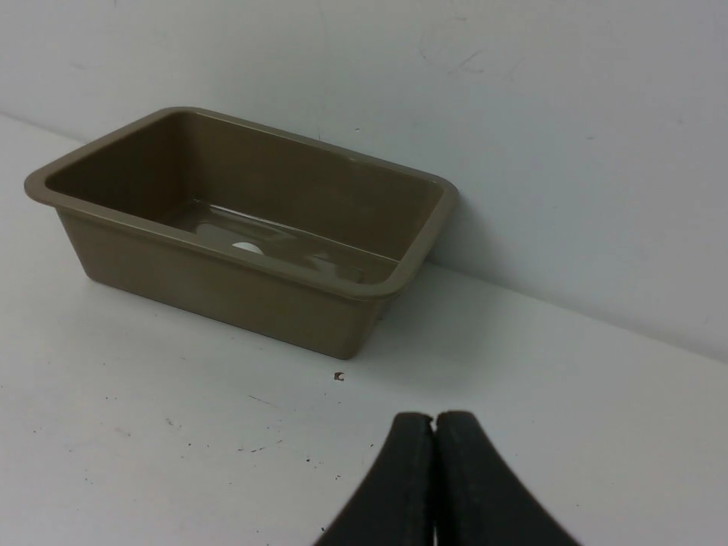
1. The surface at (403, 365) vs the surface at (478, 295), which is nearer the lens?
The surface at (403, 365) is the nearer one.
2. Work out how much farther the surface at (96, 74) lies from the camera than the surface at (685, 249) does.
About 0.192 m further away.
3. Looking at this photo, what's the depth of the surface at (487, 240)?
About 0.675 m.
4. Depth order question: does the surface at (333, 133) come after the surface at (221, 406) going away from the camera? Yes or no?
Yes.
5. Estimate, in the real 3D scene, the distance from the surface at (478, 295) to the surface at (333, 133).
Estimated: 0.216 m.
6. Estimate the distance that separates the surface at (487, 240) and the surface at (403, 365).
My estimate is 0.179 m.
